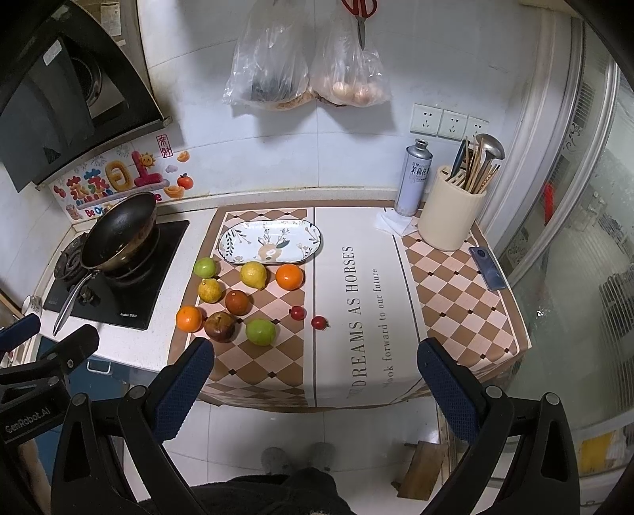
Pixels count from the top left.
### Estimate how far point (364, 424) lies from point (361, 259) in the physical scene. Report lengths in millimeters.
Roughly 855 mm.

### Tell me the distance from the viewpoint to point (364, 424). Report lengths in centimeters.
The depth is 97.9 cm.

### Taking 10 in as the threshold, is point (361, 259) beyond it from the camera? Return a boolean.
true

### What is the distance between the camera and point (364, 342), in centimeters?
Approximately 47.5 cm.

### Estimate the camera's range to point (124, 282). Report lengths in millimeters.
It's about 560 mm away.

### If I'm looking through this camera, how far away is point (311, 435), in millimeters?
That's 955 mm.

